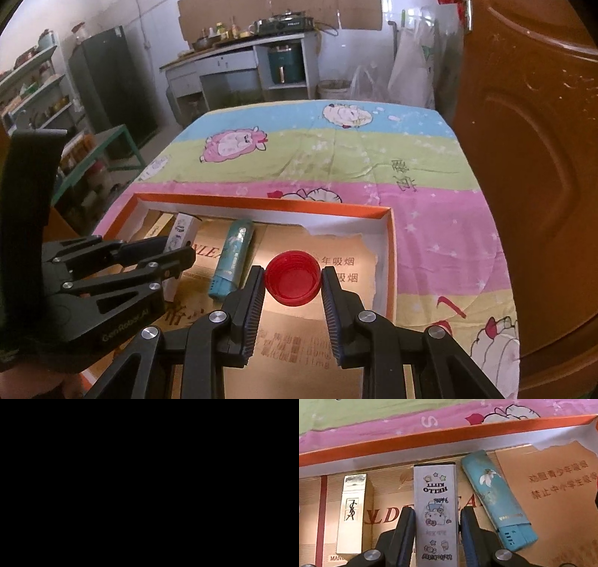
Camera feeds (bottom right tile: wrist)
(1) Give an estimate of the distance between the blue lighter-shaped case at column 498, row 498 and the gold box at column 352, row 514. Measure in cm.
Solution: 9.9
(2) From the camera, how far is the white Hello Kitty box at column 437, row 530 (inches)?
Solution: 4.6
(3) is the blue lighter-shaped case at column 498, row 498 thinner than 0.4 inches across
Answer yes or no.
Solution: no
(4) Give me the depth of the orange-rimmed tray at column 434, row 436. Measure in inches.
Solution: 6.3
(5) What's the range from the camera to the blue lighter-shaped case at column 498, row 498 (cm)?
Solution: 14.4
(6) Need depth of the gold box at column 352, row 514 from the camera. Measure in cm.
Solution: 13.4
